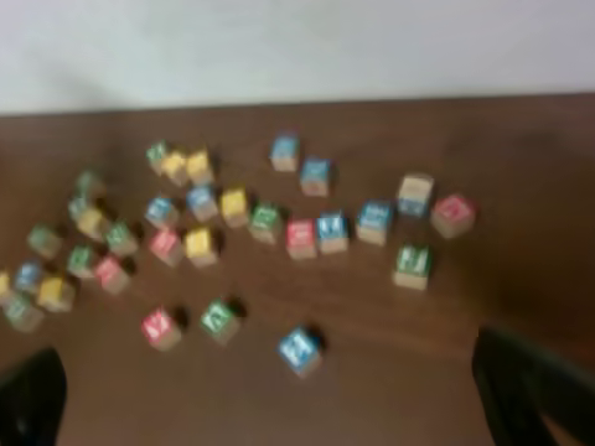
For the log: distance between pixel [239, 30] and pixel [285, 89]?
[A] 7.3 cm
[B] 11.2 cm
B
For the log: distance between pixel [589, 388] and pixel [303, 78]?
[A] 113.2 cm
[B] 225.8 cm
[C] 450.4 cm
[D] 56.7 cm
D
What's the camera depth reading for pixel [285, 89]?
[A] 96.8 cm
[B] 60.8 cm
B
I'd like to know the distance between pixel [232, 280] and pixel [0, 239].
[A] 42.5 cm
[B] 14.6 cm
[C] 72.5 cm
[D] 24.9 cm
A
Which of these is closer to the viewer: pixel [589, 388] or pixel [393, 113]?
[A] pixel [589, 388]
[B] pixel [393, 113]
A
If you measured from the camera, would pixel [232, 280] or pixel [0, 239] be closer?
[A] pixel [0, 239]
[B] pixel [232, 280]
B
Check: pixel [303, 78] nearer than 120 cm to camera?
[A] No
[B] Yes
B
